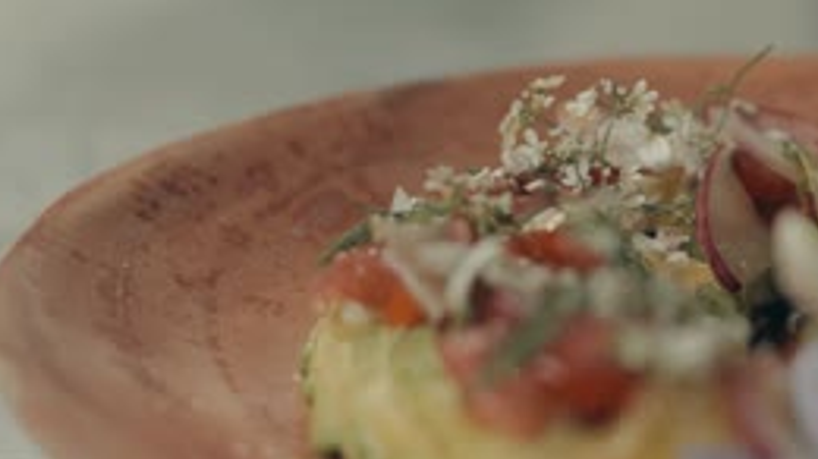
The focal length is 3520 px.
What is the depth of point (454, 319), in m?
0.411
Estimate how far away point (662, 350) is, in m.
0.381
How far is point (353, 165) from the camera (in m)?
0.496
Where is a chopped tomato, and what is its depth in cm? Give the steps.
Pixel: (542, 378)
Endpoints: (448, 369), (637, 381)
Size in pixels = √((637 − 448)² + (381 − 369)²) = 189 px
True size ≈ 2.1 cm
Depth = focal length × true size / size in pixels = 3520 × 2.1 / 189 = 39.1 cm
